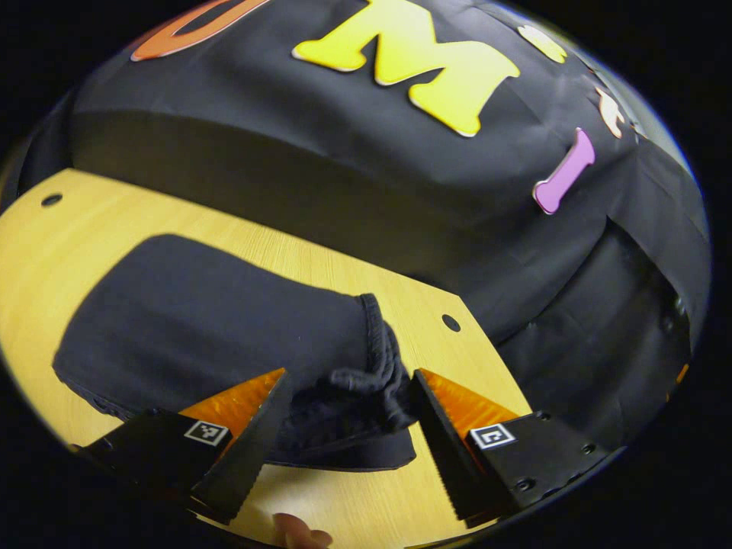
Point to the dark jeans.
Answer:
(207, 327)

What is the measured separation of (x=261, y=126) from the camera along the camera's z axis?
252 millimetres

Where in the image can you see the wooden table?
[63, 251]

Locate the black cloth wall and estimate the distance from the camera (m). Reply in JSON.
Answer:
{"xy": [330, 191], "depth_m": 0.339}

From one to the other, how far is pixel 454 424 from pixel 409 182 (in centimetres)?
35.2

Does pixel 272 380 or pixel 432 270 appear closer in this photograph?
pixel 272 380

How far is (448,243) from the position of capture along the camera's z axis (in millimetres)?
446

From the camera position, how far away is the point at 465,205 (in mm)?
386

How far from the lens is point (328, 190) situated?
1.108 feet

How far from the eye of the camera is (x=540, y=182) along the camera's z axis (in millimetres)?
354

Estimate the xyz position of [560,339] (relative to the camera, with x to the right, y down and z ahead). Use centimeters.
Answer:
(58.8, 21.8, 53.5)

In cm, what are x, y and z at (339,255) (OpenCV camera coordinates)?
(-4.6, -3.7, 42.0)

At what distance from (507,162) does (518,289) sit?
1.047 ft

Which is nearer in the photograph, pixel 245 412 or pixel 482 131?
pixel 245 412

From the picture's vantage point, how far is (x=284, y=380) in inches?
4.85

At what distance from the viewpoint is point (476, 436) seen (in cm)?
6.1

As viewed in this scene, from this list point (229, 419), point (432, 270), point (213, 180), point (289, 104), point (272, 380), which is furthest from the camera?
point (432, 270)

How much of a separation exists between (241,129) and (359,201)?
22.0 centimetres

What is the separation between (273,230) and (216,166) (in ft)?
0.50

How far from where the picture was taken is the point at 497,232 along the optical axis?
1.405 feet
